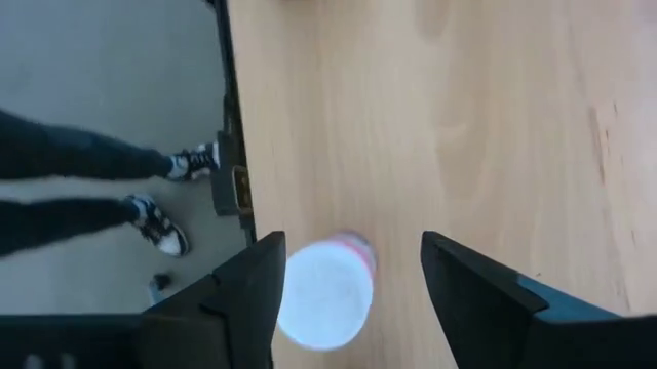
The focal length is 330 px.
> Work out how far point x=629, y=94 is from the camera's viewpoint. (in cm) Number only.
30.0
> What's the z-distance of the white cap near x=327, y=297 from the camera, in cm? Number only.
11.8
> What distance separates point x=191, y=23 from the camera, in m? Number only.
1.308
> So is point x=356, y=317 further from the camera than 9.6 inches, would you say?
nope
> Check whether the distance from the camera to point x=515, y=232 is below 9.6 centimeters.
nope
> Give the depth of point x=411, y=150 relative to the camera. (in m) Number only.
0.192
